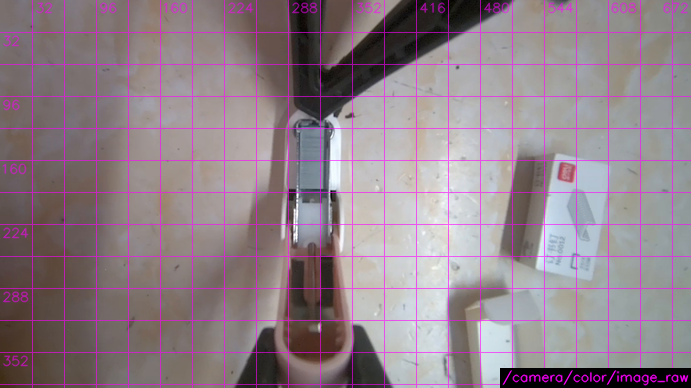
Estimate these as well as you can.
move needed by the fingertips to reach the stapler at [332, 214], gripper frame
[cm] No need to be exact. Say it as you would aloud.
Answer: One centimetre to the right; two centimetres up; five centimetres forward
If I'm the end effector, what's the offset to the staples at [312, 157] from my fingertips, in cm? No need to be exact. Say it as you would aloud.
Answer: Zero centimetres to the right; four centimetres up; six centimetres forward
